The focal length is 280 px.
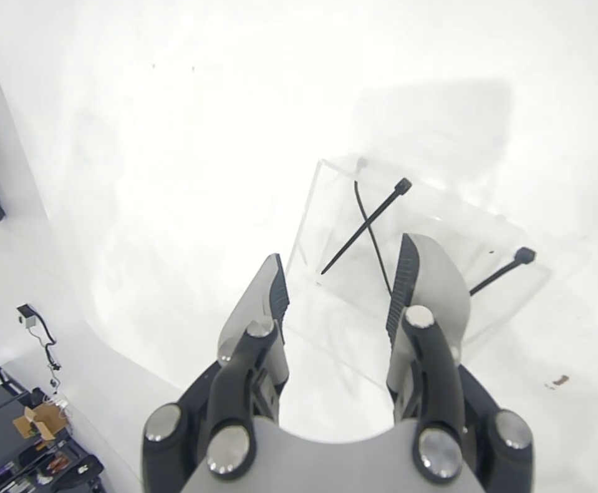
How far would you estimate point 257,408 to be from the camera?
74 mm

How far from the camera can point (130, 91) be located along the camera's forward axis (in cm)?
21.6

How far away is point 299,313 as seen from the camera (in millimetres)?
204

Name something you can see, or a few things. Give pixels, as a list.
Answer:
- clear tray [307,220]

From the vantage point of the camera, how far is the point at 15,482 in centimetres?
405.8

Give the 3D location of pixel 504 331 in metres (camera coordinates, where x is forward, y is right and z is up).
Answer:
(0.130, 0.108, -0.045)

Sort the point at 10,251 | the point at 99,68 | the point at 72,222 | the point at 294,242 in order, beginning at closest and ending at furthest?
1. the point at 294,242
2. the point at 99,68
3. the point at 72,222
4. the point at 10,251

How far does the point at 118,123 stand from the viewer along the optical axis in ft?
0.768

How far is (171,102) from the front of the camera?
0.653 feet

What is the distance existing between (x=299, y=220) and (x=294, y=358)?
0.384ft

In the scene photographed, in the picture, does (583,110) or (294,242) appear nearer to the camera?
(583,110)

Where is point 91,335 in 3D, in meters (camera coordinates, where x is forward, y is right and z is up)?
(2.413, -1.589, -0.701)

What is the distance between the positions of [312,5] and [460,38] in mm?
70

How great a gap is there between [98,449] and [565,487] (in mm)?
4998

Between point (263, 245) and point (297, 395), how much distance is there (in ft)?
0.447

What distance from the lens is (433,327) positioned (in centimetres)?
7.7

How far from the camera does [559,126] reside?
0.315 ft

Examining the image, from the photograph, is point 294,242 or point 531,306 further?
point 294,242
